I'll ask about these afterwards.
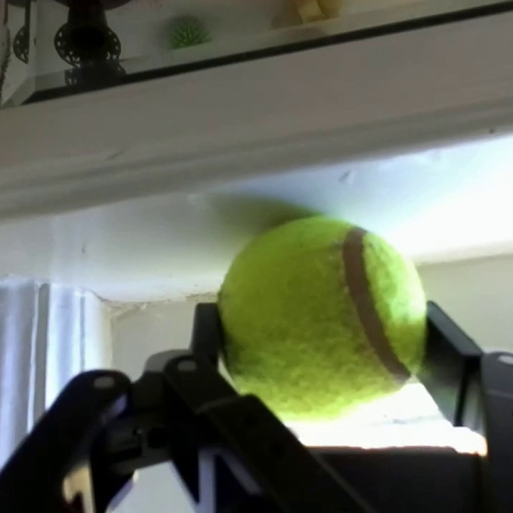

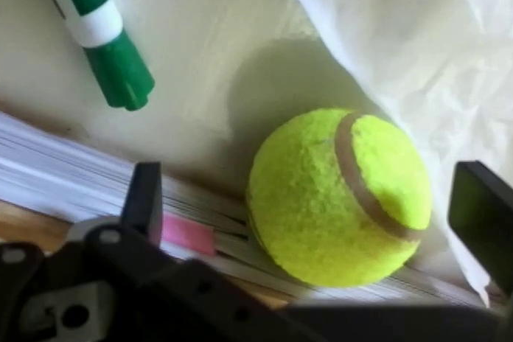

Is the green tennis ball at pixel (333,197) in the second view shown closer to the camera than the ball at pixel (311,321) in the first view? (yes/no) No
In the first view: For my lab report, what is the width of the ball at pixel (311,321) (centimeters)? 5.8 centimetres
